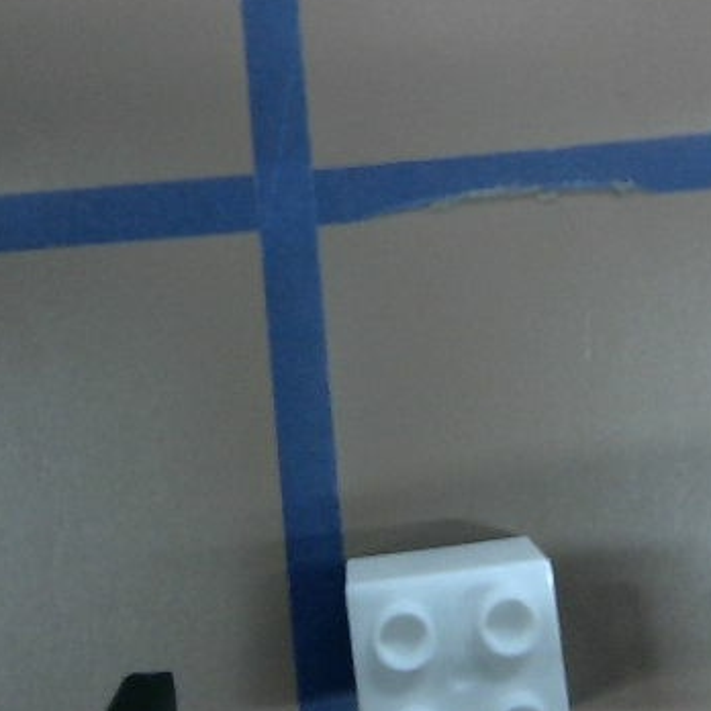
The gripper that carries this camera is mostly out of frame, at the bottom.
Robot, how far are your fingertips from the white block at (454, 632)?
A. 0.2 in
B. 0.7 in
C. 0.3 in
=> B
